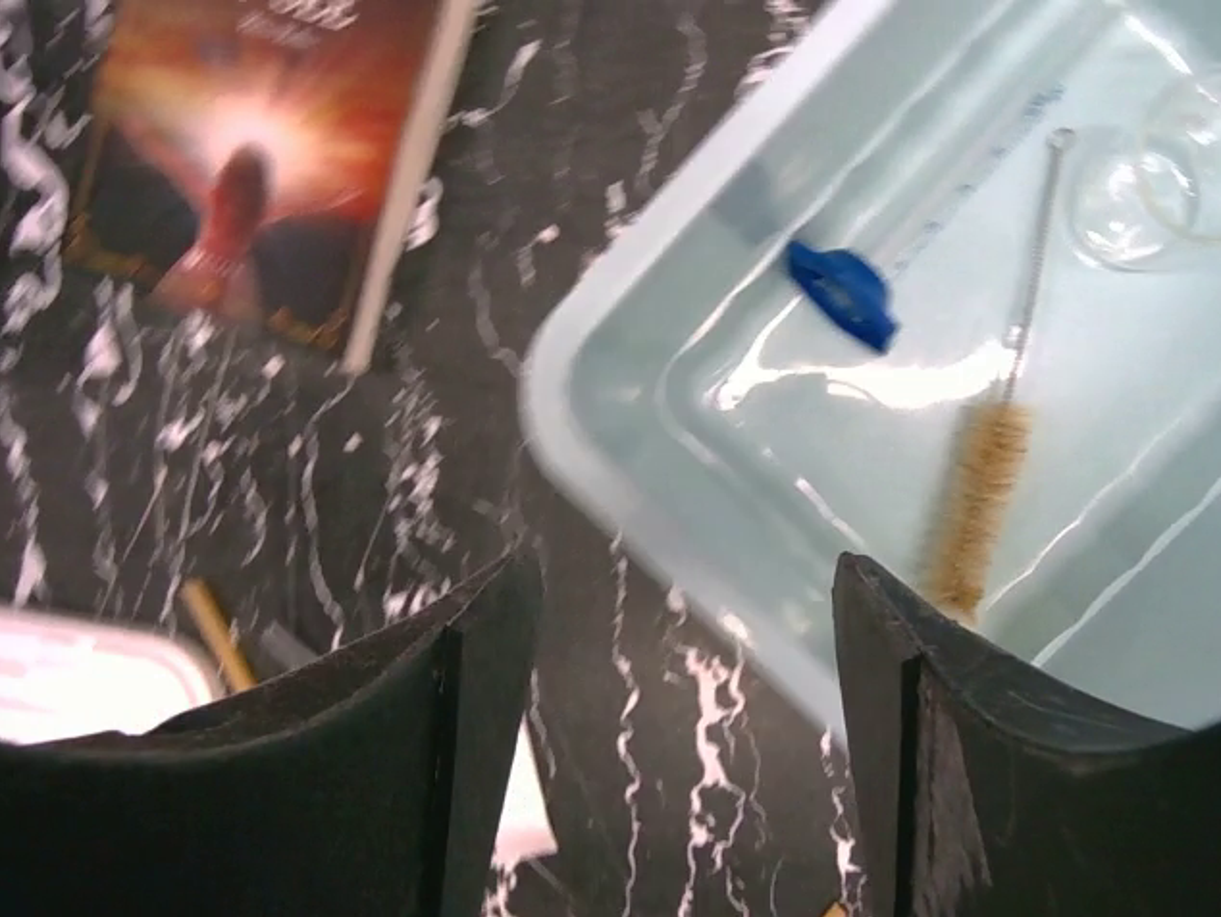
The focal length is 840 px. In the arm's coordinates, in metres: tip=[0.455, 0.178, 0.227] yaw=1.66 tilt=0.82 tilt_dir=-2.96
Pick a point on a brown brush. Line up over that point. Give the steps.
Brown brush: pixel (992, 442)
Going straight down, the gripper lands at: (745, 485)
Gap right in the image: about 0.102 m
Gap up in the image: about 0.018 m
Image right, in the arm's axes = (cos(yaw), sin(yaw)) = (cos(1.66), sin(1.66)) = (-0.089, 0.996)
Image up, in the arm's axes = (-sin(yaw), cos(yaw)) = (-0.996, -0.089)
Move = gap right * image right + gap up * image up = 0.102 * (-0.089, 0.996) + 0.018 * (-0.996, -0.089) = (-0.027, 0.100) m
Goal = tip + move = (0.455, 0.178) + (-0.027, 0.100) = (0.428, 0.278) m
Distance to move = sqrt((-0.027)^2 + 0.100^2) = 0.104 m
Lined up before the move (within 0.02 m)? 0.104 >= 0.02, so no
